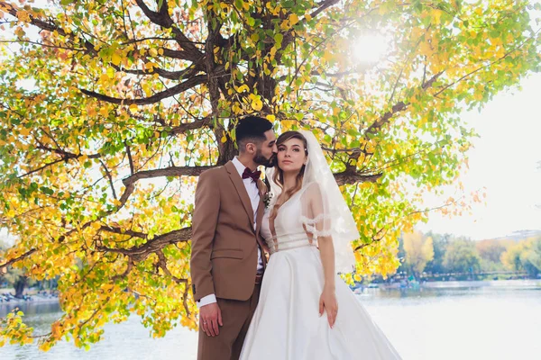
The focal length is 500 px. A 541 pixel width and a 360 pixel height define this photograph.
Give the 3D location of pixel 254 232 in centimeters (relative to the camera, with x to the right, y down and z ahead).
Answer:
(-10, 33, 316)

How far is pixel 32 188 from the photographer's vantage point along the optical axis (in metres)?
5.29

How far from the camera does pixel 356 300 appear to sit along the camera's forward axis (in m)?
3.21

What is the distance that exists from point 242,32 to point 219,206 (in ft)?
4.77

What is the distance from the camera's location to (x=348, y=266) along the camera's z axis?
3621 mm

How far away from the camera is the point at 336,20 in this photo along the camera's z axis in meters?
4.65

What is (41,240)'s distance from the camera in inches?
244

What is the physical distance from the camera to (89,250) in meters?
6.67

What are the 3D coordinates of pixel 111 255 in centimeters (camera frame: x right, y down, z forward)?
(-237, 112, 752)

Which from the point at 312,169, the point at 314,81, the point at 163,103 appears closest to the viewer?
the point at 312,169

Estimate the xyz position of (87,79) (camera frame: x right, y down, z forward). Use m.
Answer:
(-2.90, -1.59, 8.00)

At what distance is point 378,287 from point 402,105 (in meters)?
75.2

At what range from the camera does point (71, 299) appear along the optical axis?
724 centimetres

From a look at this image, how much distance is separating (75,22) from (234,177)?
2.05 metres

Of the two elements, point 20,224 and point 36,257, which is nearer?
point 20,224

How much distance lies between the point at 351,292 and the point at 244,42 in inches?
82.2

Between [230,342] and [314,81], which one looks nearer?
[230,342]

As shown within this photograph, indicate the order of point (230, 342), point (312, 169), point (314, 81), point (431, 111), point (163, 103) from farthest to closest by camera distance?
point (163, 103) → point (431, 111) → point (314, 81) → point (312, 169) → point (230, 342)

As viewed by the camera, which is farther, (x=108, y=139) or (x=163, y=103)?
(x=163, y=103)

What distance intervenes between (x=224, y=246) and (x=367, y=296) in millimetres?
60031

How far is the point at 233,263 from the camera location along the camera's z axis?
2.99 meters

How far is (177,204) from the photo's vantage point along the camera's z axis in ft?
28.1

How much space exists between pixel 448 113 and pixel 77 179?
5.81 metres
